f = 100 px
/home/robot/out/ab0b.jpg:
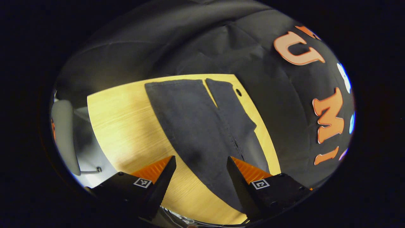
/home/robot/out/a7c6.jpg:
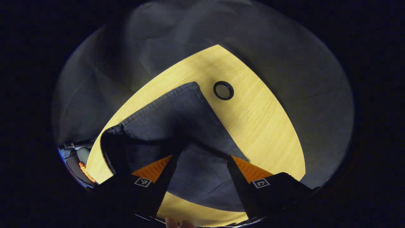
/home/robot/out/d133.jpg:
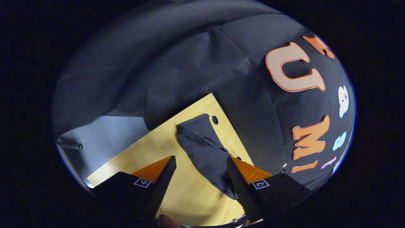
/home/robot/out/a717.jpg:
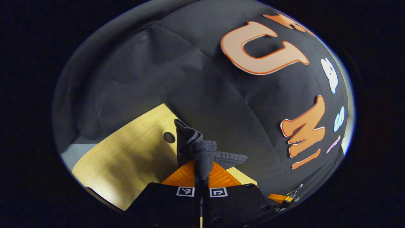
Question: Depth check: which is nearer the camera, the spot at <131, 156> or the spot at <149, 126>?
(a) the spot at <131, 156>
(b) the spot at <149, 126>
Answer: (a) the spot at <131, 156>

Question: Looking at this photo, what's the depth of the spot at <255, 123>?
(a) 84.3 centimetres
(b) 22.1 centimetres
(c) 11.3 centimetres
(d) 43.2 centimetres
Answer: (d) 43.2 centimetres

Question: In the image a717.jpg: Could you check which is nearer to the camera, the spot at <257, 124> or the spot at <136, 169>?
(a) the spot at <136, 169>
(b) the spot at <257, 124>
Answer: (a) the spot at <136, 169>

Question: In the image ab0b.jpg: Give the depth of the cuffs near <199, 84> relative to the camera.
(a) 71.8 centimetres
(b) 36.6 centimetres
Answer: (b) 36.6 centimetres

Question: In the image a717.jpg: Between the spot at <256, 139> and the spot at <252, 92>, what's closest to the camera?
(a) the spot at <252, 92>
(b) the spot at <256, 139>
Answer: (a) the spot at <252, 92>

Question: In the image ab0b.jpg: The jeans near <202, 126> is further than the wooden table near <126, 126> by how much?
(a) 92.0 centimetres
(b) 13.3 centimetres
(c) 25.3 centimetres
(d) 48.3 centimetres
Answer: (b) 13.3 centimetres

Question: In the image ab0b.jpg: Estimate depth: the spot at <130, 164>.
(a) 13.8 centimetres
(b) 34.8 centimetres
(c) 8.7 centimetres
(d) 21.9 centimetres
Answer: (a) 13.8 centimetres

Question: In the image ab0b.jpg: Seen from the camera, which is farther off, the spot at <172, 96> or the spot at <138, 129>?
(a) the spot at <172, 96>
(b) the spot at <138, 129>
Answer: (a) the spot at <172, 96>

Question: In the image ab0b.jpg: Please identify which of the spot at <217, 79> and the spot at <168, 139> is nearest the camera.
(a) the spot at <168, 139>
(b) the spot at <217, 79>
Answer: (a) the spot at <168, 139>

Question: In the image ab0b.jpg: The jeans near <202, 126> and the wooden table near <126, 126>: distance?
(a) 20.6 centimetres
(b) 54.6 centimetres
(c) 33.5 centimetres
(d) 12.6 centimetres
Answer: (a) 20.6 centimetres

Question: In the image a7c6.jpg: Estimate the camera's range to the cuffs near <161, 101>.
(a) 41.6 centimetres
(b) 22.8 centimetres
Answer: (b) 22.8 centimetres

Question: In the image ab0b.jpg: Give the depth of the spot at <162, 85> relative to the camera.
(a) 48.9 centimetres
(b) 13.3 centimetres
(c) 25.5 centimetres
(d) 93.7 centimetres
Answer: (c) 25.5 centimetres

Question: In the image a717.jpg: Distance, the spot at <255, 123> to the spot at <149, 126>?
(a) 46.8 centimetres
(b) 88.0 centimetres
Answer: (a) 46.8 centimetres

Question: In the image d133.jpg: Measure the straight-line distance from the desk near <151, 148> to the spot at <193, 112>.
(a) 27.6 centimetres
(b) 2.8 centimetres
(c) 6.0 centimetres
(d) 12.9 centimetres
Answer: (a) 27.6 centimetres

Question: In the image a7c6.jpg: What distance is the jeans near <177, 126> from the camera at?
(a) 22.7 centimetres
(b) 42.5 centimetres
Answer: (a) 22.7 centimetres

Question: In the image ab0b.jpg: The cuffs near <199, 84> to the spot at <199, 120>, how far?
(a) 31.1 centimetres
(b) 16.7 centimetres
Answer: (b) 16.7 centimetres

